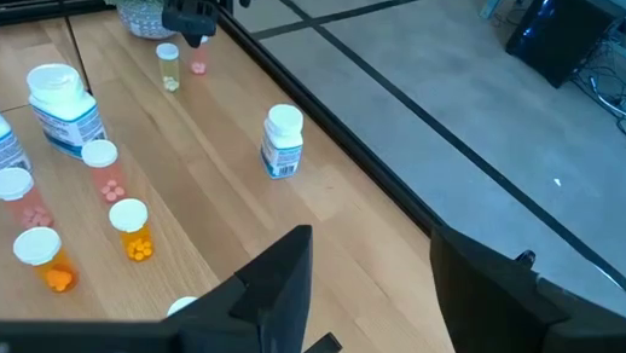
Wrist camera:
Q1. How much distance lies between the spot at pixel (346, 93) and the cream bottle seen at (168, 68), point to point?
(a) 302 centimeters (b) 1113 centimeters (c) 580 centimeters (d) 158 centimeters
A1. (d)

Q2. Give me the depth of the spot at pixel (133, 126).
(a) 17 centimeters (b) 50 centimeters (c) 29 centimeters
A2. (b)

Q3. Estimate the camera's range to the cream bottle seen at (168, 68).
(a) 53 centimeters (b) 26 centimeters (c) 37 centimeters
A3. (a)

